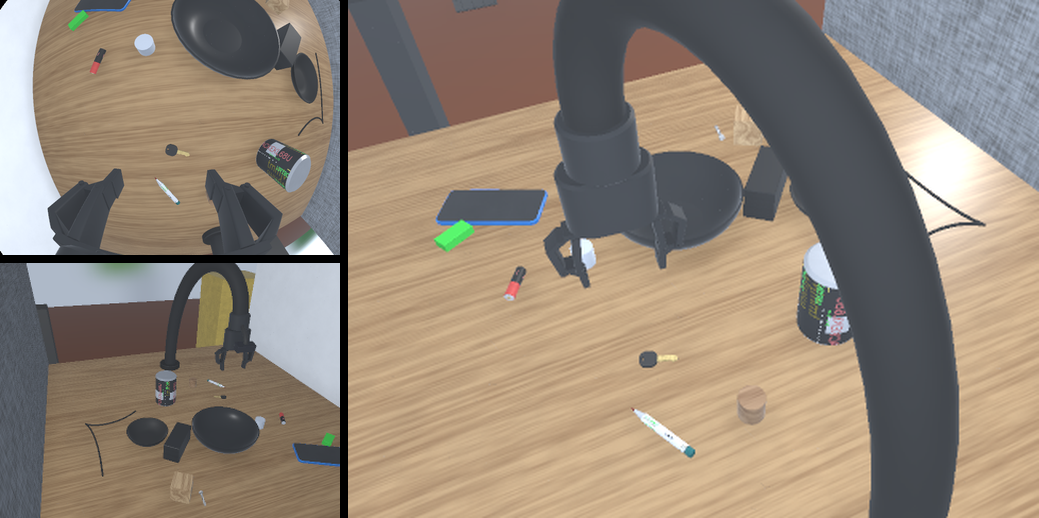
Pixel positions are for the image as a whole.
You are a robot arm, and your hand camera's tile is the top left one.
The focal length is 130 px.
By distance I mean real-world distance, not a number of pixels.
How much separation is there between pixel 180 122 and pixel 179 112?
18mm

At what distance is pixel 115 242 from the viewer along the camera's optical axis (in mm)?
315

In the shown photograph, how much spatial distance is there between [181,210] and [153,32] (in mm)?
387

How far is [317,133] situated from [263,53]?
13.56 inches

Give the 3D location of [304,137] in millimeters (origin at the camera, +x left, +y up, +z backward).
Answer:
(-380, -24, -231)

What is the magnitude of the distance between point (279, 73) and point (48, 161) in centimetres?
63.7

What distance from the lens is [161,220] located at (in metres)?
0.279

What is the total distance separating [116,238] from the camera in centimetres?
30.9

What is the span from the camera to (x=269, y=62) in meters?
0.164

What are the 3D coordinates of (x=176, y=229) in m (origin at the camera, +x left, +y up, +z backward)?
(-0.017, -0.280, -0.286)

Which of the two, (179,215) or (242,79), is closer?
(242,79)

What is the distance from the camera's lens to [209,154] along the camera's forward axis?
0.240 metres

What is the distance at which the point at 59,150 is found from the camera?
24.7 cm

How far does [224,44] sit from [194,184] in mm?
285

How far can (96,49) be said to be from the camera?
0.665ft

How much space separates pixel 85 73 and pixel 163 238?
0.479 m

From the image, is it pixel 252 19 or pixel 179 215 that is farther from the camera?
pixel 179 215

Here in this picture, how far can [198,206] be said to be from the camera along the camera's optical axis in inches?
10.52

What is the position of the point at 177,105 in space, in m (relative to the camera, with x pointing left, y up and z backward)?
(-0.013, 0.038, -0.224)

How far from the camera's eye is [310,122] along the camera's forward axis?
222 mm

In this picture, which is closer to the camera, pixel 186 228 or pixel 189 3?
pixel 189 3
